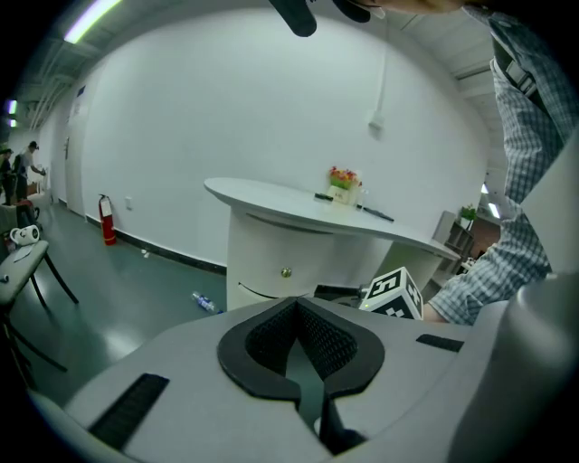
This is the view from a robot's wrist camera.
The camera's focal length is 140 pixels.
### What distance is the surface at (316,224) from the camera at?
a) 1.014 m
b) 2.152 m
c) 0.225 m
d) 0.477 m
c

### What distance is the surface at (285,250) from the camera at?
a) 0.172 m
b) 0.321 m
b

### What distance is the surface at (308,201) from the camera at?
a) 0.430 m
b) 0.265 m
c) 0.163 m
a

